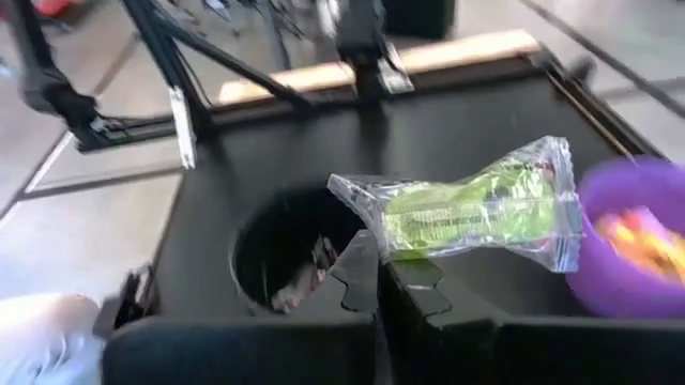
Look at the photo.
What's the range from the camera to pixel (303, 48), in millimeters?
2347

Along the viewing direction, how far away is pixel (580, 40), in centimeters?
232.5

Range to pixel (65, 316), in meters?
0.665

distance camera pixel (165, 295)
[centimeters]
47.4

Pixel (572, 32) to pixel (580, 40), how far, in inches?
4.7

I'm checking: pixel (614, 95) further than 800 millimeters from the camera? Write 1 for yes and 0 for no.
1

